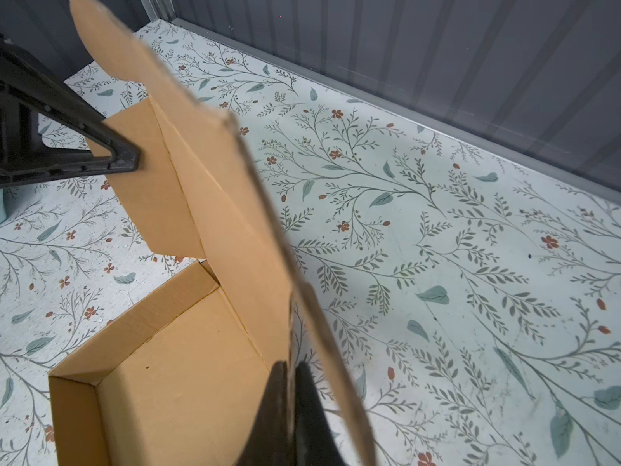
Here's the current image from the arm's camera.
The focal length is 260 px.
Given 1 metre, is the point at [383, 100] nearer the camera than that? Yes.
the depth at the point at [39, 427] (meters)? 0.237 metres.
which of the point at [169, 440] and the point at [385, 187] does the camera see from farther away The point at [385, 187].
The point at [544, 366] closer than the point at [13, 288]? Yes.
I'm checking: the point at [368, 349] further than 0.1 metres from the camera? Yes.
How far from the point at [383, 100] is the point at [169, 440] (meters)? 0.472 metres.
